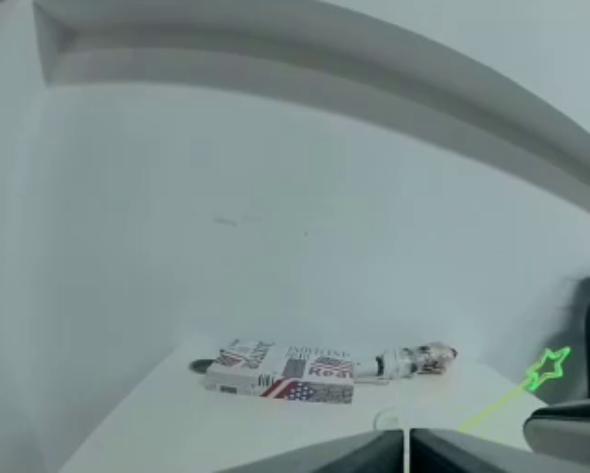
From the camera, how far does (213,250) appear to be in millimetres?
653

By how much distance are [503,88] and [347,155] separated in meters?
0.43

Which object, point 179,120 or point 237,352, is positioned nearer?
point 237,352

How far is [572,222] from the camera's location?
0.65m

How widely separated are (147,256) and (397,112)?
0.67m

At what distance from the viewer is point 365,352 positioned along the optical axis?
25.01 inches

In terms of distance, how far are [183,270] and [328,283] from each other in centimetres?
32.6

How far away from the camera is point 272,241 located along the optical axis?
65.2 cm

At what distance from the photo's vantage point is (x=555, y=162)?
2.156 ft

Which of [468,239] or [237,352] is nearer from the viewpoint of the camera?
[237,352]

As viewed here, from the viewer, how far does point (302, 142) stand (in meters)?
0.66

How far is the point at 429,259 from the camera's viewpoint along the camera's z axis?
25.42 inches

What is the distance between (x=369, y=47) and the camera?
1.990 ft

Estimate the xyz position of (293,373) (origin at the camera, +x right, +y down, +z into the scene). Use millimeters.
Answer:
(-14, 241, 479)

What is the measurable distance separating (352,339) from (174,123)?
0.65 metres

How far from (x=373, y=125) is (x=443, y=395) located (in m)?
0.65

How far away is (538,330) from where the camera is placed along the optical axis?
0.63 metres

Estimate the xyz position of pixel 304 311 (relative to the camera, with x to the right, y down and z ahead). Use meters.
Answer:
(0.016, 0.172, 0.643)

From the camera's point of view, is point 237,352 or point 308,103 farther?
point 308,103

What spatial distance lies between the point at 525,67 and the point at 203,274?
0.91m

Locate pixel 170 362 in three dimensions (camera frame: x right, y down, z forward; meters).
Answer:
(-0.263, 0.237, 0.550)
